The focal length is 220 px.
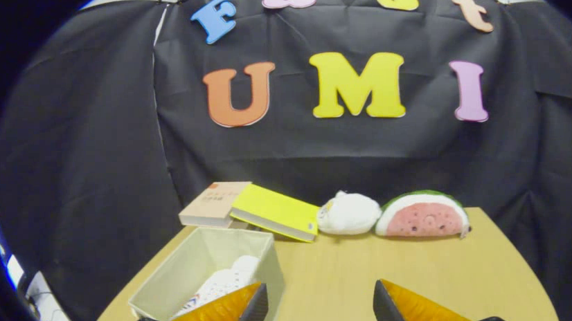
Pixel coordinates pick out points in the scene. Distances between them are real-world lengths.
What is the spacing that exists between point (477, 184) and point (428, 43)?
2.111 feet

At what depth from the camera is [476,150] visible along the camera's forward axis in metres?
0.60

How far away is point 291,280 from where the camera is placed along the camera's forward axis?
1.336 feet

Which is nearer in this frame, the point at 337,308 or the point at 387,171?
the point at 337,308

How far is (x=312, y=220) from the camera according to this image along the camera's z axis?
597mm

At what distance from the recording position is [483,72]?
50.8 centimetres

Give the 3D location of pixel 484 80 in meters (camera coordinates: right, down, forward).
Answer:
(0.684, -0.393, 0.517)

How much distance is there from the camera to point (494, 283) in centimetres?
24.8

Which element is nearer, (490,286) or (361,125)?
(490,286)

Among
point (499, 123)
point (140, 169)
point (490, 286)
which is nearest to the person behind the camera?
point (490, 286)

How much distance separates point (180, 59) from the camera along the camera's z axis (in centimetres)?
79.3

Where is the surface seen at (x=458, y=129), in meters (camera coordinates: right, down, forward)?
(0.581, -0.158, 0.602)

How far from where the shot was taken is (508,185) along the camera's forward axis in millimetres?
571

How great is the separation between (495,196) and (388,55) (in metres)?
0.77

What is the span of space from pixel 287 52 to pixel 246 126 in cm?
34.0

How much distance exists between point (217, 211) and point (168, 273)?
244 millimetres

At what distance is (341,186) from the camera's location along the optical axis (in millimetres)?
767

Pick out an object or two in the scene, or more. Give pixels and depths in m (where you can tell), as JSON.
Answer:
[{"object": "tan book", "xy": [214, 203], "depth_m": 0.593}, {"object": "yellow book", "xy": [276, 212], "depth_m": 0.585}, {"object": "white shoe", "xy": [228, 281]}, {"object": "watermelon-slice plush", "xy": [423, 216], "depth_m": 0.479}, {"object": "white plush toy", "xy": [348, 212], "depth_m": 0.543}, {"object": "open pale storage box", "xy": [187, 271], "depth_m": 0.373}]
